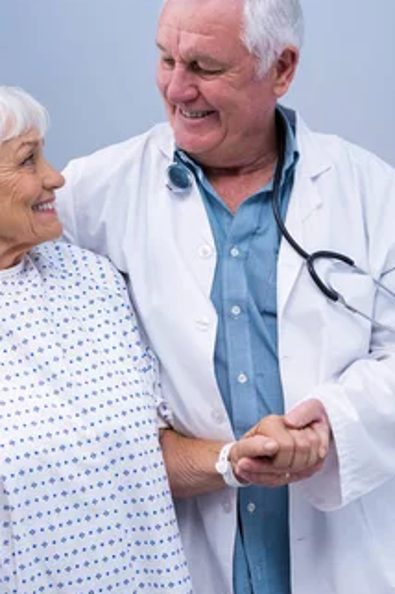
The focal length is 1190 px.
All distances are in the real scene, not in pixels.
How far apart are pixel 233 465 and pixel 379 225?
43 centimetres

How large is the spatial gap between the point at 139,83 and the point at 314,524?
2.25 m

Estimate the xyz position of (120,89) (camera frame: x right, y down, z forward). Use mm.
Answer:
(-239, -647, 3714)

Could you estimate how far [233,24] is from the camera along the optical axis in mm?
1643

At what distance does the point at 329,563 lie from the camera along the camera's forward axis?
167cm

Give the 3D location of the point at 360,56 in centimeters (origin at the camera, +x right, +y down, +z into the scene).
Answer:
(44, -65, 325)

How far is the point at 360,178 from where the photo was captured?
1.76 m

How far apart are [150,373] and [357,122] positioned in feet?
5.89

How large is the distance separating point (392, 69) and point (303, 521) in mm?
1834

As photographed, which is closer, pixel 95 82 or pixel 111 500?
pixel 111 500

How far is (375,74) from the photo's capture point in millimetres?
3240

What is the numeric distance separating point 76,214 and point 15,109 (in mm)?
276

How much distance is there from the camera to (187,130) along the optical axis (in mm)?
1691

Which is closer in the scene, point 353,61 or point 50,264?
point 50,264

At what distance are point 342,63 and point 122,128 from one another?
781 mm

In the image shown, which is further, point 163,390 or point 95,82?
point 95,82

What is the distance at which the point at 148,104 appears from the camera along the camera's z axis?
3667 millimetres

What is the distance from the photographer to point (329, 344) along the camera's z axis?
1.65 metres

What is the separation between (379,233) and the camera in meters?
1.71

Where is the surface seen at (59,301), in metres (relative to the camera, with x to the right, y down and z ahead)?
(-0.19, 0.01, 1.62)

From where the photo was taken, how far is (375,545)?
169cm
